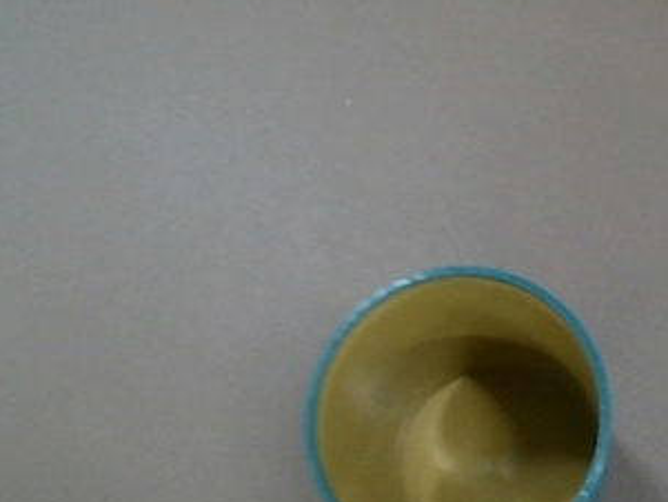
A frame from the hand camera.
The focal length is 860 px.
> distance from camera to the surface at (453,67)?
The depth is 38.2 centimeters.
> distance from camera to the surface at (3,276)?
The depth is 41.3 centimeters.
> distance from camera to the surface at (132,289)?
The depth is 38.8 centimeters.
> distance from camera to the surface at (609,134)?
The depth is 34.5 centimeters.
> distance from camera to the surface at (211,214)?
The depth is 39.0 centimeters.
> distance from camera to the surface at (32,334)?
The depth is 39.5 centimeters.
